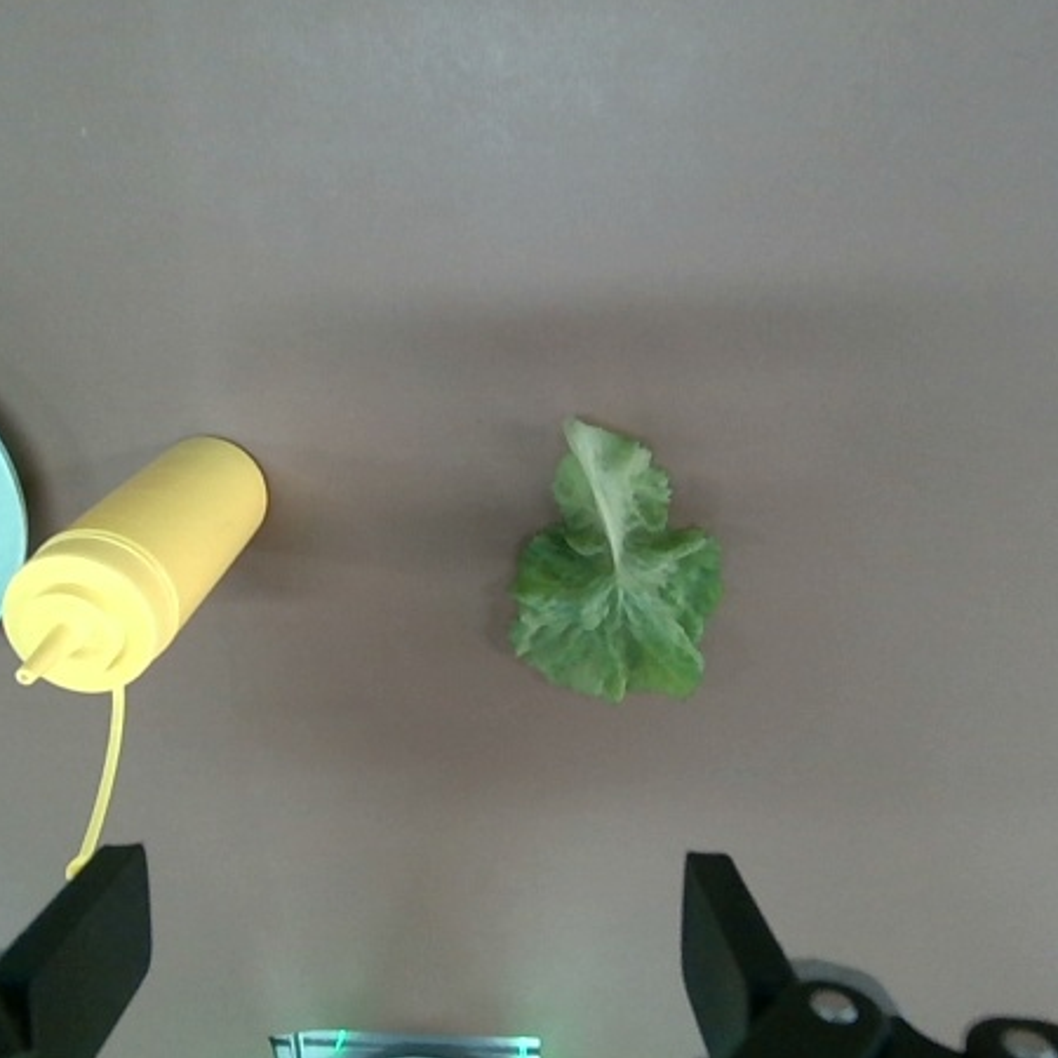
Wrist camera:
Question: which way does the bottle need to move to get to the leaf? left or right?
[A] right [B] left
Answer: [A]

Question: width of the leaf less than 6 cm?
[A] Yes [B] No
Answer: [B]

